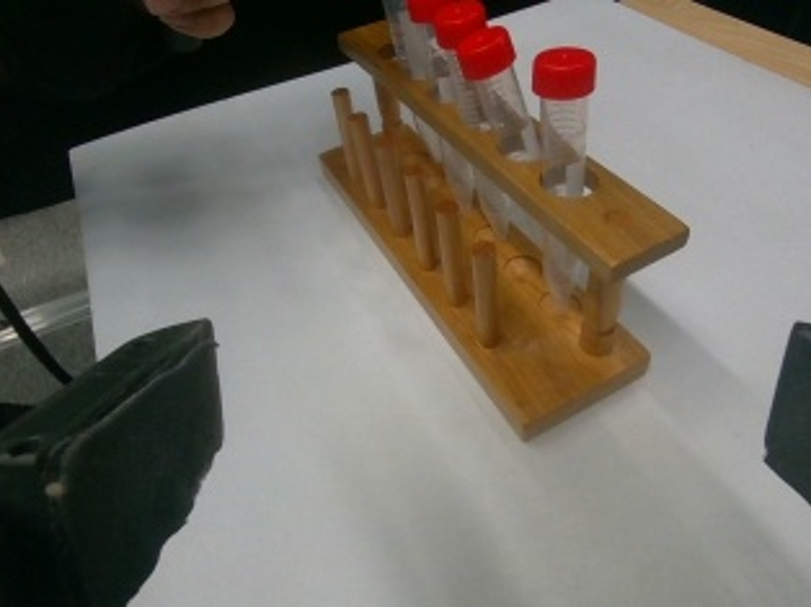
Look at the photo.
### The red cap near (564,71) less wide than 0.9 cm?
no

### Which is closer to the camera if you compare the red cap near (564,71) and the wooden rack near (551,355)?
red cap

